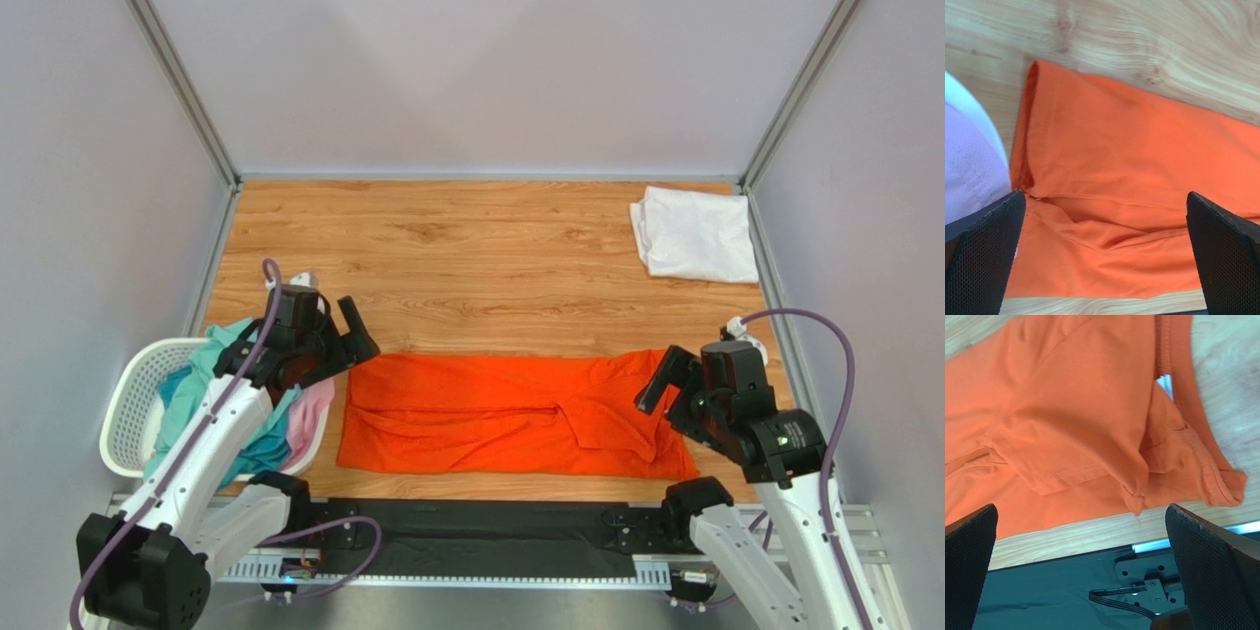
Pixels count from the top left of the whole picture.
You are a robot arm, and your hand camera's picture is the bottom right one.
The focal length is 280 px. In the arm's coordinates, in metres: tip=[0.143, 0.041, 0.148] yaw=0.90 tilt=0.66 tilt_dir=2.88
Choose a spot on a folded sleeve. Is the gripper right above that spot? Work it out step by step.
Folded sleeve: pixel (1057, 427)
Going straight down, the gripper lands at: (1121, 457)
Error right in the image ≈ -0.063 m
Error up in the image ≈ 0.024 m
Image right, in the arm's axes = (cos(yaw), sin(yaw)) = (cos(0.90), sin(0.90)) = (0.622, 0.783)
Image up, in the arm's axes = (-sin(yaw), cos(yaw)) = (-0.783, 0.622)
Move = error right × image right + error up × image up = -0.063 × (0.622, 0.783) + 0.024 × (-0.783, 0.622) = (-0.058, -0.034) m
Target = tip + move = (0.143, 0.041) + (-0.058, -0.034) = (0.085, 0.007) m
Length of the move = √((-0.058)² + (-0.034)²) = 0.067 m
Lined up (within 0.02 m)? 0.067 ≥ 0.02, so no
